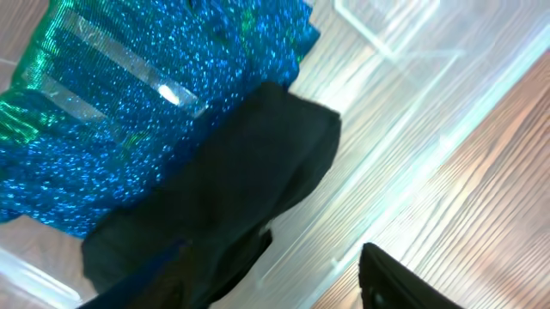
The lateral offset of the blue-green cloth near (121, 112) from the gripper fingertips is 105 mm to the left.
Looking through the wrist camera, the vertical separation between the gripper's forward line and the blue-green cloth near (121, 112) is 15 mm up.
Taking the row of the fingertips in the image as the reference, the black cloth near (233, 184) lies above it.
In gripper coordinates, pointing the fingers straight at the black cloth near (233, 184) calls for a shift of 26 mm to the left and 20 mm down.
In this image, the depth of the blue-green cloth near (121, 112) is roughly 189 mm.
